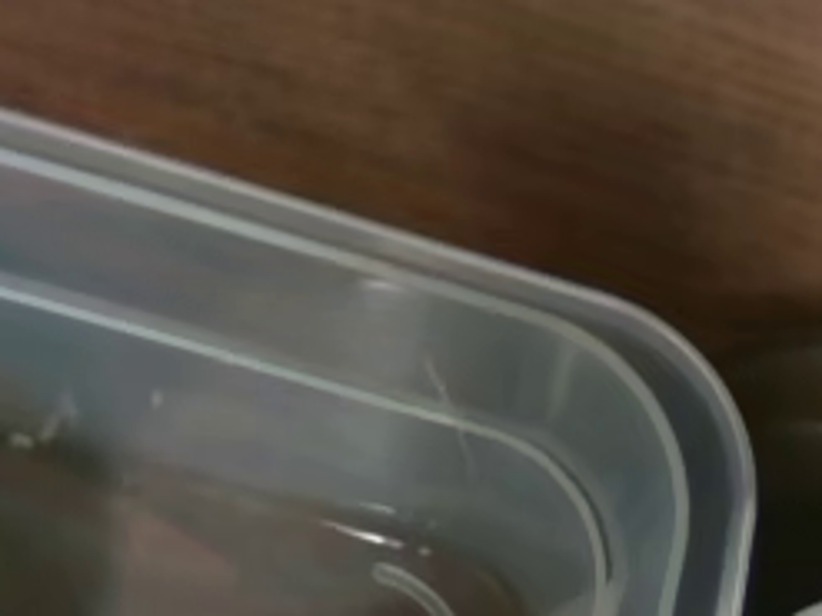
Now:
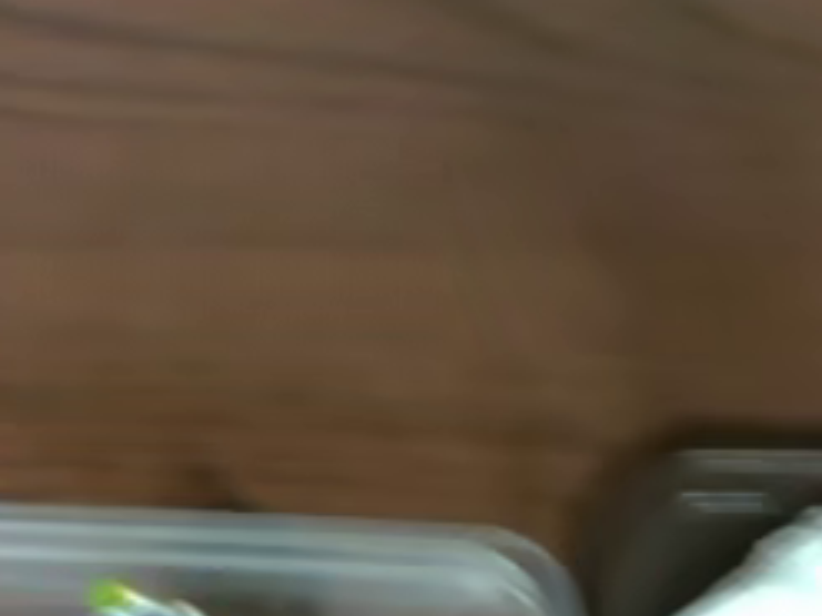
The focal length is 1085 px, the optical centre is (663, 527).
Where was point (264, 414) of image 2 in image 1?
[86, 104]
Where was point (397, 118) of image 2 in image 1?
out of view
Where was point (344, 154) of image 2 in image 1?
out of view
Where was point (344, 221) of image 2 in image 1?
out of view
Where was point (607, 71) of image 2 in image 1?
out of view
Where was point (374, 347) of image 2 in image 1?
[315, 50]
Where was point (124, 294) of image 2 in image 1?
out of view
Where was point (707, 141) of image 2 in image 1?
out of view
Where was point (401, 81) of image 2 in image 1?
out of view
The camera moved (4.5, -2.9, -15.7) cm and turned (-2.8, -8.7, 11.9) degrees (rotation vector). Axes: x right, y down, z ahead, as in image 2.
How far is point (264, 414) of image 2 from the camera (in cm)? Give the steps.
Match in image 1: (86, 104)
Lens distortion: small
Corrected for the turn = (86, 104) rotated by (2.8, 8.7, -11.9) degrees = (200, 180)
Shift in y = 180 − 414 = -234 px
Pixels from centre = 180 − 527 = -347 px
Depth = (focal length × move down − pixels from centre × move ahead) / shift = (1085 × (-2.9) − (-347) × (-15.7)) / (-234) = (-3146.5 − 5447.9) / (-234) = -8594.4 / (-234) = 36.7 cm
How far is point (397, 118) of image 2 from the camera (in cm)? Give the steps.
Match in image 1: out of view, so can't triangulate
Depth ≈ 39.1 cm
